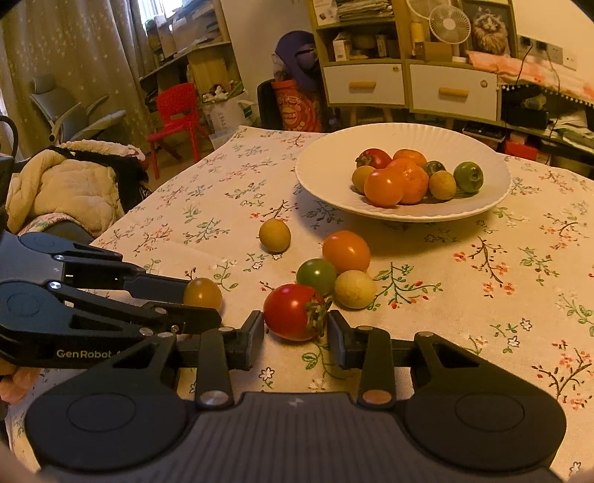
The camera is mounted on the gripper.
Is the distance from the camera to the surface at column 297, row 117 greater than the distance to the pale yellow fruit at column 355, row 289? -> yes
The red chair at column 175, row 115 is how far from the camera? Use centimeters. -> The red chair at column 175, row 115 sits about 149.6 centimeters away.
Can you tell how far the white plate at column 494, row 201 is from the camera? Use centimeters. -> 16.1 centimeters, roughly.
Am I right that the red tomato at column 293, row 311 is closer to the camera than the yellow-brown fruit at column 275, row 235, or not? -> yes
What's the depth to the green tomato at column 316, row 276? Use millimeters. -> Its depth is about 178 millimeters.
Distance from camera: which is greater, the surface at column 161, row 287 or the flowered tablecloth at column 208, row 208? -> the flowered tablecloth at column 208, row 208
